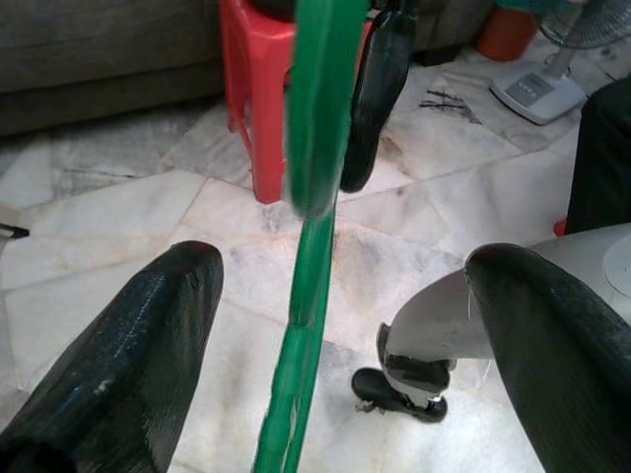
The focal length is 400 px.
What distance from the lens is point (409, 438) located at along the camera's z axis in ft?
2.474

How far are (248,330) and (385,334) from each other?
1.346 ft

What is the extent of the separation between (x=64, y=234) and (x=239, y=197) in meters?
0.436

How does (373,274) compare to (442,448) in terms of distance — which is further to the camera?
(373,274)

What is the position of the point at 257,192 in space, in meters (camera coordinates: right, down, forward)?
(-0.156, -0.109, 1.020)

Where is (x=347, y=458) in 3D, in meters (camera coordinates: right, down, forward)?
(0.051, 0.409, 0.738)

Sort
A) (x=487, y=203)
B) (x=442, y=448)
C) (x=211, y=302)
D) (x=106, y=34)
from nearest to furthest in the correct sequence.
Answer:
(x=211, y=302)
(x=442, y=448)
(x=106, y=34)
(x=487, y=203)

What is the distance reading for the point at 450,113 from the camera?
134.7 cm

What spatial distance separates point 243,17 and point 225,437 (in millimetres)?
797

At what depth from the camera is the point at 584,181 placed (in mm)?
847

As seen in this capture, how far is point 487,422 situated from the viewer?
770mm

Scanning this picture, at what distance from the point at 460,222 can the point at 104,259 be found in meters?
0.911

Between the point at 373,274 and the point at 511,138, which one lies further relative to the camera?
the point at 511,138

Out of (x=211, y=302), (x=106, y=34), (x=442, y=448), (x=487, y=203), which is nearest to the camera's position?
(x=211, y=302)

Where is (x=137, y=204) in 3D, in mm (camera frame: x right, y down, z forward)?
(-465, -80, 1030)

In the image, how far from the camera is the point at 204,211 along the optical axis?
1017mm

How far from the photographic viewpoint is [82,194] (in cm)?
105.0

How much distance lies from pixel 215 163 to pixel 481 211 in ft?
2.444

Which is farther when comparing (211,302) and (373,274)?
(373,274)

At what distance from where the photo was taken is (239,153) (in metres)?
1.110

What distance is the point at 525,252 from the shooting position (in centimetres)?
9.0

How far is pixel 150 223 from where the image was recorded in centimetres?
100.1

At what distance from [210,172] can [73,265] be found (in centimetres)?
39.7
